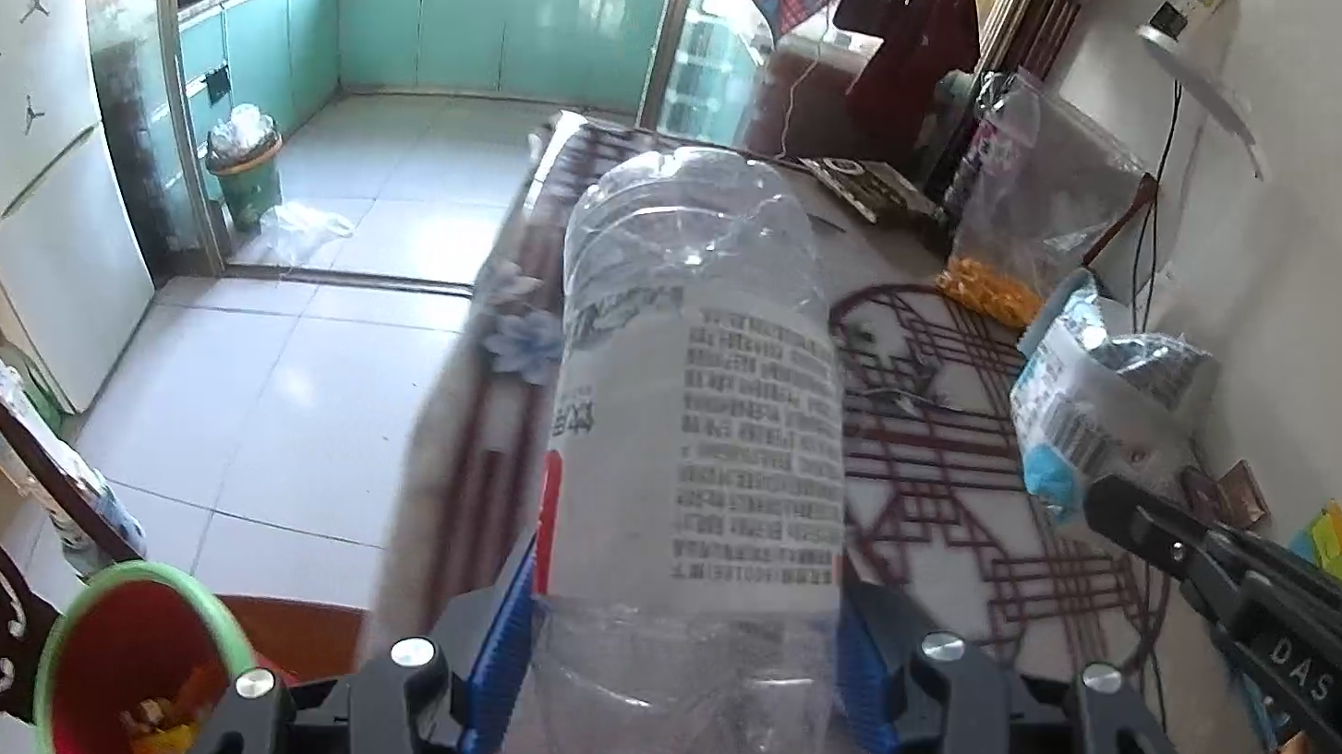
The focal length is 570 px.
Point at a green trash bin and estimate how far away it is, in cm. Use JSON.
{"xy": [250, 185], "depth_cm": 129.6}
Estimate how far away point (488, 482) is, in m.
0.304
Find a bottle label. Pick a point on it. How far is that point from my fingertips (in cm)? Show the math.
Where the fingertips would meet: pixel (679, 544), depth ≈ 13.1 cm
Bottle label: pixel (692, 489), depth ≈ 8.4 cm
Forward = object depth - fingertip depth = 8.4 - 13.1 = -4.7 cm
Right of the fingertips ≈ 0.2 cm
Down from the fingertips ≈ -2.1 cm
Distance = sqrt(forward^2 + right^2 + down^2) = sqrt((-4.7)^2 + 0.2^2 + (-2.1)^2) = 5.2 cm
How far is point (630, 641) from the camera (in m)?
0.079
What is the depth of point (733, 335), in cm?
9.5
